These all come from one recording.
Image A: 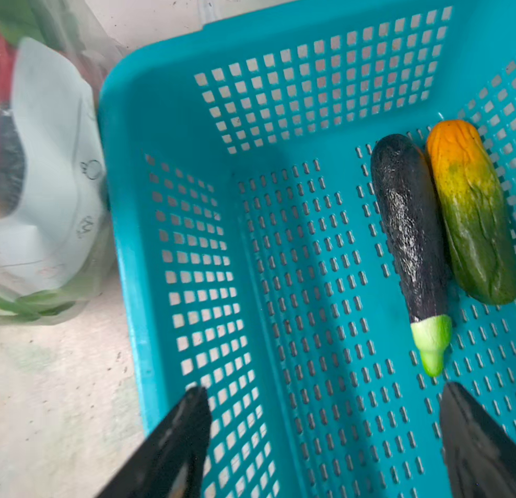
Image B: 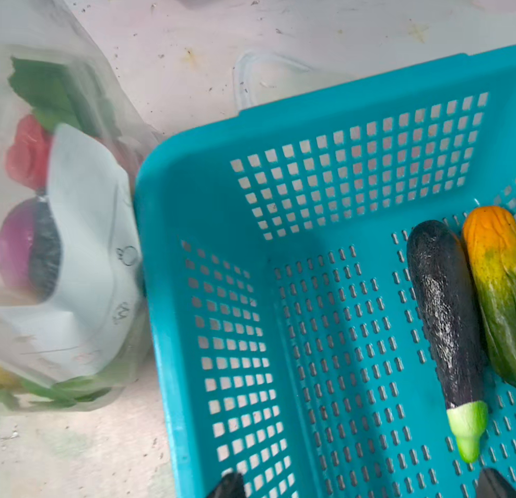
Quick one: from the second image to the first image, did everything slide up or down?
up
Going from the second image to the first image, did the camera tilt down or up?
down
